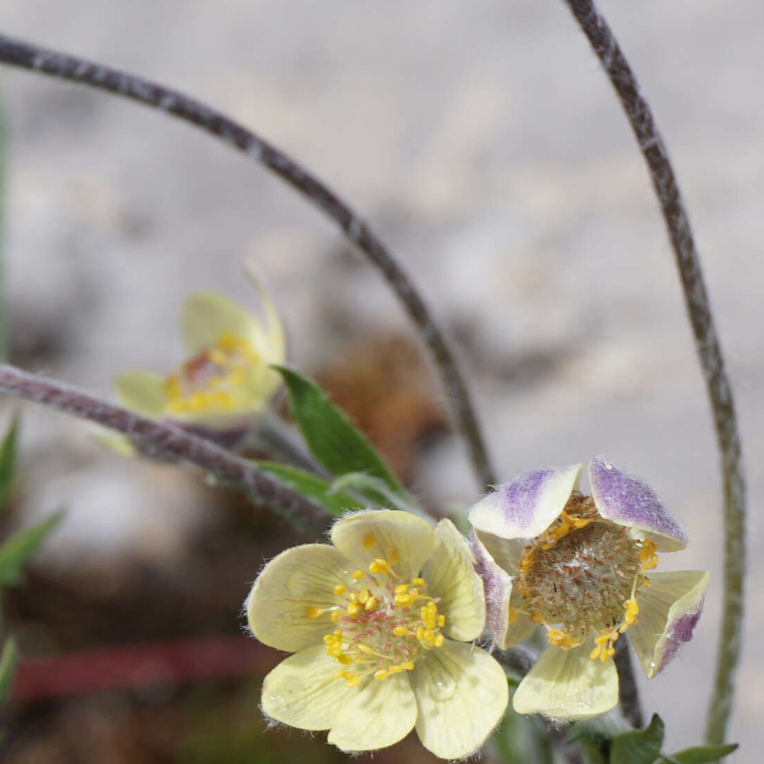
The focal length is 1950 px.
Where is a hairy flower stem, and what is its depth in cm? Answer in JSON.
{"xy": [79, 408], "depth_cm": 16.5}
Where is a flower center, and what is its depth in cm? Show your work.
Pixel: (583, 578)
Edges: (573, 647), (591, 499)
Size in pixels = √((591 − 573)² + (647 − 499)²) = 149 px
True size ≈ 1.2 cm
Depth = focal length × true size / size in pixels = 1950 × 1.2 / 149 = 15.7 cm
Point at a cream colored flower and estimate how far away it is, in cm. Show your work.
Pixel: (582, 582)
Edges: (550, 471), (616, 702)
Size in pixels = √((616 − 550)² + (702 − 471)²) = 240 px
True size ≈ 1.9 cm
Depth = focal length × true size / size in pixels = 1950 × 1.9 / 240 = 15.4 cm
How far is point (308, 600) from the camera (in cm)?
16.3
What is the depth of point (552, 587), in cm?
15.7
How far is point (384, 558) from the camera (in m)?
0.161
